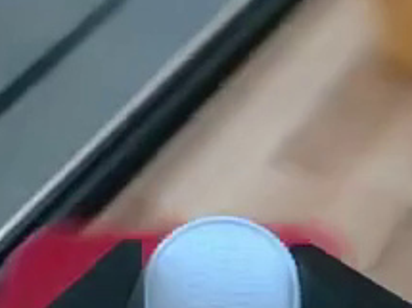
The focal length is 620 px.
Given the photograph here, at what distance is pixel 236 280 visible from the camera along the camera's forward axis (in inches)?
3.84

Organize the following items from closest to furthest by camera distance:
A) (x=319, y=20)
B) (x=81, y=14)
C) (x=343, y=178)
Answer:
1. (x=343, y=178)
2. (x=319, y=20)
3. (x=81, y=14)

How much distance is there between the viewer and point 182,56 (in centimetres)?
36.7

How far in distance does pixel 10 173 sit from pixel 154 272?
1.452 metres

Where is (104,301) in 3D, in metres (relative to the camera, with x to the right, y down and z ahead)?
(-0.013, 0.019, 0.079)

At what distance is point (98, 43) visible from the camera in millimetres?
1717

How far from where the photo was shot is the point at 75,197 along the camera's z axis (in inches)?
12.39

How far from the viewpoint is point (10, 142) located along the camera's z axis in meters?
1.542

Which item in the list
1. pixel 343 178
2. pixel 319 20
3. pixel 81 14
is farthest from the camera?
pixel 81 14

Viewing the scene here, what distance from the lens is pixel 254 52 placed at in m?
0.375

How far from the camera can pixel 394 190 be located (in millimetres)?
300

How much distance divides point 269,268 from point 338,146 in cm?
23.1

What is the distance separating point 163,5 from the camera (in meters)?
1.770

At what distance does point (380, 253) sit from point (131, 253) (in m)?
0.205

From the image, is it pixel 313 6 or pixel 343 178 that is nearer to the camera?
pixel 343 178

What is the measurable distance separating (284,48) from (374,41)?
51mm

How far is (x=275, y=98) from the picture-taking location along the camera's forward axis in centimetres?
35.1

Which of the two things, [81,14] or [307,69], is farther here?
[81,14]

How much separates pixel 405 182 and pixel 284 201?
0.188 feet

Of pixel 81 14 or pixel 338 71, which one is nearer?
pixel 338 71

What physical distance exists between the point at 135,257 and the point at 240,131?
248 millimetres

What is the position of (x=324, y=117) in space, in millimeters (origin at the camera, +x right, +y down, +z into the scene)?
(62, -19, 336)

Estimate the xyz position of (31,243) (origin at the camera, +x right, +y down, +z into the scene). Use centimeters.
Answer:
(-6.8, 3.5, 23.6)
